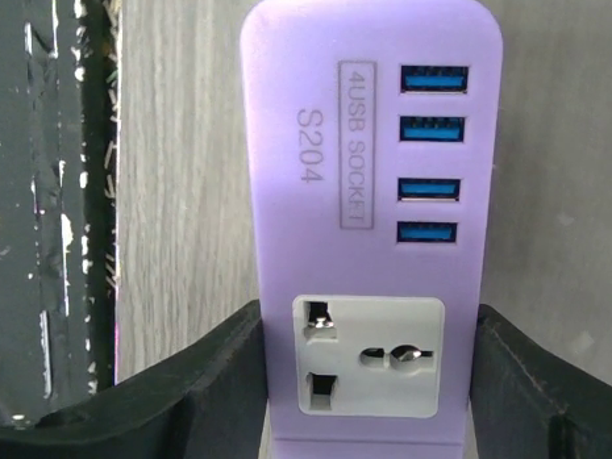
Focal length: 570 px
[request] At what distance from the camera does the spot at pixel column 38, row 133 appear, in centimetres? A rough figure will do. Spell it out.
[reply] twenty-one centimetres
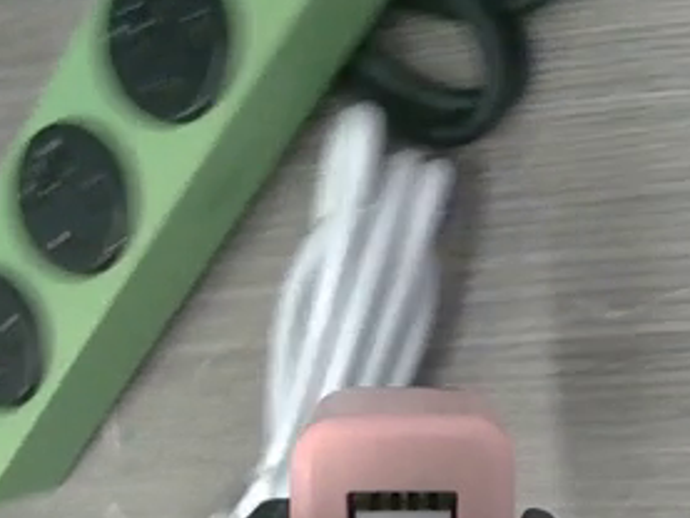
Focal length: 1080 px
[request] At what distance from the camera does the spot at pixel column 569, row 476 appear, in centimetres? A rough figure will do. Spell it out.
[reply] twenty-five centimetres
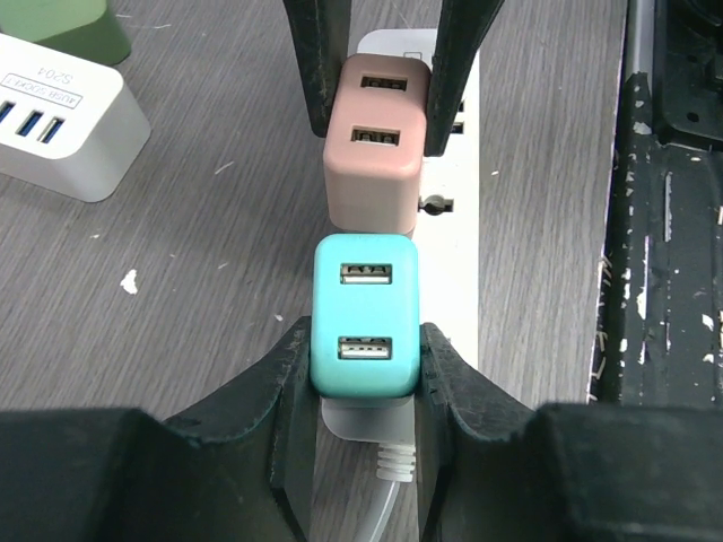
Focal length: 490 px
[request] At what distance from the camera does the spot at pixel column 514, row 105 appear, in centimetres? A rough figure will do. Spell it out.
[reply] twenty-five centimetres
